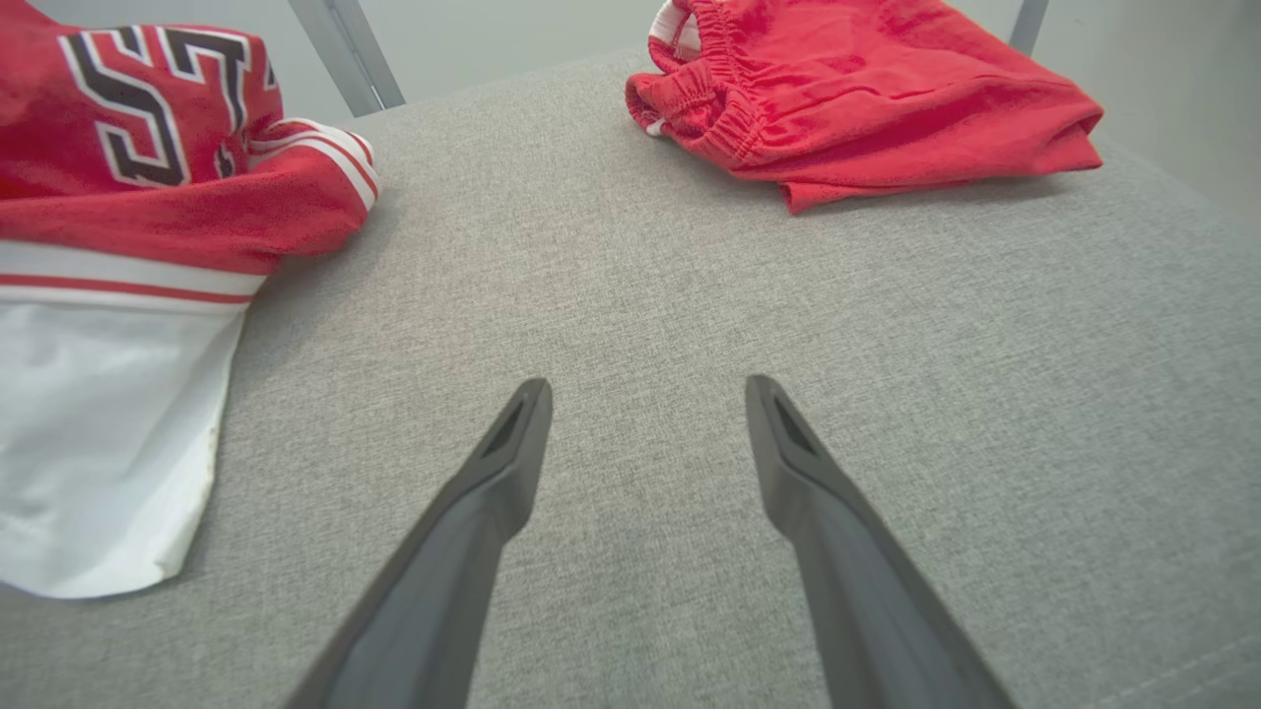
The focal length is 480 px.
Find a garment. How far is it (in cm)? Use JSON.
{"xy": [838, 96], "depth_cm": 19.9}
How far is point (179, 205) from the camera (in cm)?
17.0
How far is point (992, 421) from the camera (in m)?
0.149
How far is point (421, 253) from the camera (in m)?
0.223
